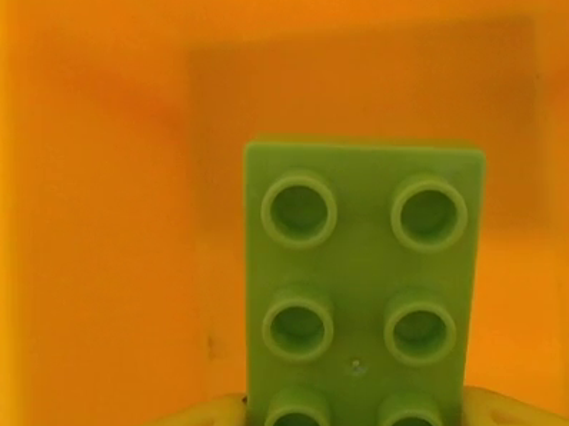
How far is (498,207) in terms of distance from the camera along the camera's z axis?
0.15 meters

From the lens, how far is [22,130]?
0.09 m

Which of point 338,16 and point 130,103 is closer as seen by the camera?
point 130,103

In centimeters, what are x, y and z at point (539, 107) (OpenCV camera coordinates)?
(6.9, -2.8, 14.5)

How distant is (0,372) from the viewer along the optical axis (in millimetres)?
88

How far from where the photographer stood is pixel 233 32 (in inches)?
6.01

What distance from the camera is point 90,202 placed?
0.361ft

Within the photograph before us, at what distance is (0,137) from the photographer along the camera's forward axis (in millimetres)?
88

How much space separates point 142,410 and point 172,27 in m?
0.09

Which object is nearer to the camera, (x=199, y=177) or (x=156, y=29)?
(x=156, y=29)

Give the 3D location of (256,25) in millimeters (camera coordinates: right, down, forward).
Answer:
(-7, -50, 151)

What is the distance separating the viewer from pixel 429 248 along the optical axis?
0.222 ft

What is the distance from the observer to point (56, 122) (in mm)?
101

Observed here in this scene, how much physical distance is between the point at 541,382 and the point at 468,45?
0.305ft

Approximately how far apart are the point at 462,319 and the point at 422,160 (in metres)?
0.02

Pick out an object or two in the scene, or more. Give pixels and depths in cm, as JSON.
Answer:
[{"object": "orange rectangular plastic bin", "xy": [92, 150], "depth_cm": 11.1}]

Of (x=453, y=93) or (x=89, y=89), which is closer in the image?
(x=89, y=89)

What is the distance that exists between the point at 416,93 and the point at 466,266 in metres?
0.09
